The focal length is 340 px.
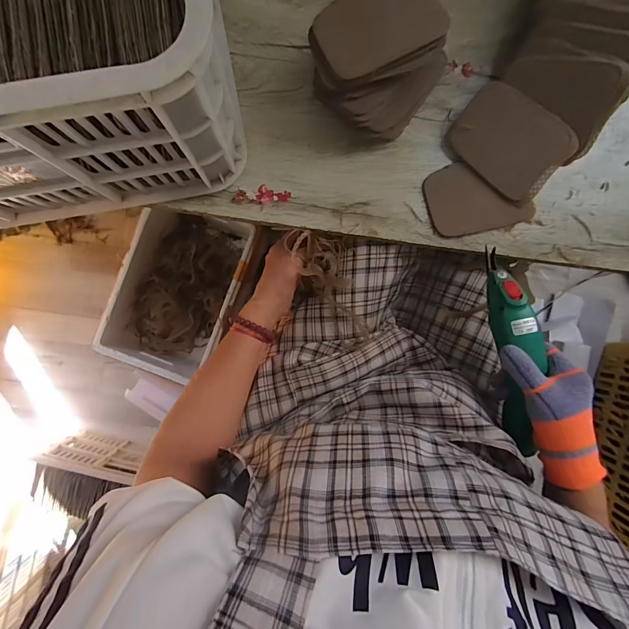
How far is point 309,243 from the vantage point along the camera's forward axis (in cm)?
41.4

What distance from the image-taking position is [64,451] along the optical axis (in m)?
0.823

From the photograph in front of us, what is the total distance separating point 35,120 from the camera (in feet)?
0.754

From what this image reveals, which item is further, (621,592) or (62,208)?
(62,208)

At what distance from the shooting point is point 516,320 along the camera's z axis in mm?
359

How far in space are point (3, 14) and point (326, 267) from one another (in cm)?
33.0

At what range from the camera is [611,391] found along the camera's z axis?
85.2cm

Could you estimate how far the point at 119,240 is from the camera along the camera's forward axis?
959 millimetres

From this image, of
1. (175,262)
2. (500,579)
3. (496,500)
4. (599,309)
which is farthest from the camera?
(599,309)

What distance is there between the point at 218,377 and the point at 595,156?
0.531 meters

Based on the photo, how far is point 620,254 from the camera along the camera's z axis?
0.422 m

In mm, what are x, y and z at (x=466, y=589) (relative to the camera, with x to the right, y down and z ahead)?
(81, 147, 180)

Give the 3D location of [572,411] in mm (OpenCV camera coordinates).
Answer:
(251, 94, 328)

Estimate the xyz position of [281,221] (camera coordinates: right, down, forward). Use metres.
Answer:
(-0.040, -0.112, 0.405)

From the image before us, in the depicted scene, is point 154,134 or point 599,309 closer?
point 154,134

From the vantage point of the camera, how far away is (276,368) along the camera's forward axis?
41.8 cm

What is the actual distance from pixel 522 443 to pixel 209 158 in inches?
18.32

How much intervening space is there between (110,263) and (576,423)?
1070 millimetres

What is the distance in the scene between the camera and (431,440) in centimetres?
27.4

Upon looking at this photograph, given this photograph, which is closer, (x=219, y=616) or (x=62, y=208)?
(x=219, y=616)

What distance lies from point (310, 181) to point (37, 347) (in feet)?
3.209

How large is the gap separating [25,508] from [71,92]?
0.989 m

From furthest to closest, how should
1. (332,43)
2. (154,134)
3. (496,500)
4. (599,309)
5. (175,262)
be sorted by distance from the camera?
(599,309), (175,262), (332,43), (154,134), (496,500)
